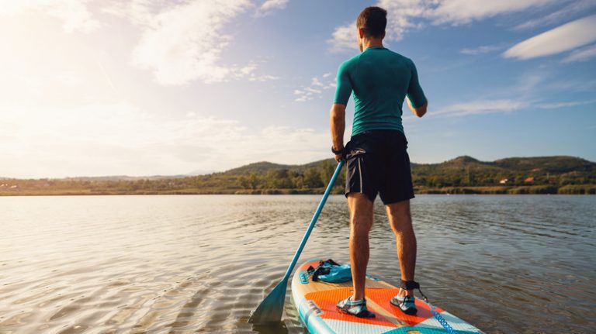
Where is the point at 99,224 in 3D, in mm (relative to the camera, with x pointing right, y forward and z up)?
(-11987, 20094, -3472)

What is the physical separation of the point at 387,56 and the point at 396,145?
114 centimetres

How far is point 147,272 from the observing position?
7930mm

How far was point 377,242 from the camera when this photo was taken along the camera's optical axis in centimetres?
1241

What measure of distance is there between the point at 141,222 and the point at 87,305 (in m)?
16.9

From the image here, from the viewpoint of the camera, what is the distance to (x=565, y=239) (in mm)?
13383

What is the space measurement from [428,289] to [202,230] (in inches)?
493

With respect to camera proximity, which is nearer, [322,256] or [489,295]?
[489,295]

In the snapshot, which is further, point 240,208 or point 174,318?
point 240,208

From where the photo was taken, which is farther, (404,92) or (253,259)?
(253,259)

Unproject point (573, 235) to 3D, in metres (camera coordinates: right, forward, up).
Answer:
(12.33, 14.85, -3.05)

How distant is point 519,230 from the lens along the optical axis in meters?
16.6

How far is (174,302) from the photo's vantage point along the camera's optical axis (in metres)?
5.60

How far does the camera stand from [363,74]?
13.7 ft

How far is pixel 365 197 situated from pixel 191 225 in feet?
54.5

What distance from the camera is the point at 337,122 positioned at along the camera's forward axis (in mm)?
4191

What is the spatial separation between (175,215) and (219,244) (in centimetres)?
1666

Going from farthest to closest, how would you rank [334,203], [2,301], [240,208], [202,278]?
[334,203], [240,208], [202,278], [2,301]

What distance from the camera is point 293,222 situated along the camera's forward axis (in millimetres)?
20578

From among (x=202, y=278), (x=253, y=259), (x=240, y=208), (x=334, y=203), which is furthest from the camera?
(x=334, y=203)

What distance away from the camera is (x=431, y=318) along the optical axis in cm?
387

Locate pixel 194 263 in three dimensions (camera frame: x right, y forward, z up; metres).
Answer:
(-2.76, 8.87, -2.59)

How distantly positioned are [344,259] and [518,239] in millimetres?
8417
